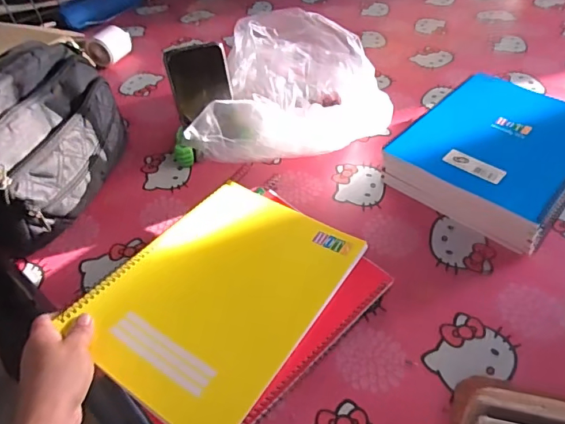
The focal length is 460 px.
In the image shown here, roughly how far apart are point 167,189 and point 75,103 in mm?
159

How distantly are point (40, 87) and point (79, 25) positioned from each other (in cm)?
52.4

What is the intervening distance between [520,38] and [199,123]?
2.202 feet

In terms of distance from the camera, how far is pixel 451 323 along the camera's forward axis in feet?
1.500

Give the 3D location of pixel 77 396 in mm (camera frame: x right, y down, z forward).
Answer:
(-158, 142, 379)

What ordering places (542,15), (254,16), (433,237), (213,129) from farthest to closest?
(542,15) > (254,16) > (213,129) > (433,237)

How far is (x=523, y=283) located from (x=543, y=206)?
0.284ft

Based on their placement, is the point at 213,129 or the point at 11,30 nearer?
the point at 213,129

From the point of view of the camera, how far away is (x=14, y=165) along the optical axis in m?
0.526

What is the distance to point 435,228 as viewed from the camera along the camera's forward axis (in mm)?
543

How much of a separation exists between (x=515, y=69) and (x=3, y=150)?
2.590 feet

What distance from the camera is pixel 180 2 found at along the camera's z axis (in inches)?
45.26

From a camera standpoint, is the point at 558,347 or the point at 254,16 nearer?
the point at 558,347

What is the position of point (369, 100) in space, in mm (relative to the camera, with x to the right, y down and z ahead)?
(133, -171, 680)

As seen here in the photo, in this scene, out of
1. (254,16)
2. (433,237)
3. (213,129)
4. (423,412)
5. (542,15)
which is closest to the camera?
(423,412)

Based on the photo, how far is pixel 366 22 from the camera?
3.179 feet

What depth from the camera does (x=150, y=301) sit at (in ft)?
1.555

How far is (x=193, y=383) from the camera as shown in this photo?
1.357 ft

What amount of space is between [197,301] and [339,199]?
22.7 centimetres

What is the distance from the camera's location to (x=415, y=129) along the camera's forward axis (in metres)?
0.582

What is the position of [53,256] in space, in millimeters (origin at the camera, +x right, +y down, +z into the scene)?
(-271, 52, 574)

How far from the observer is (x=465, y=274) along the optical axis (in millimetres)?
495

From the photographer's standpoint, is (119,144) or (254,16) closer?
(119,144)
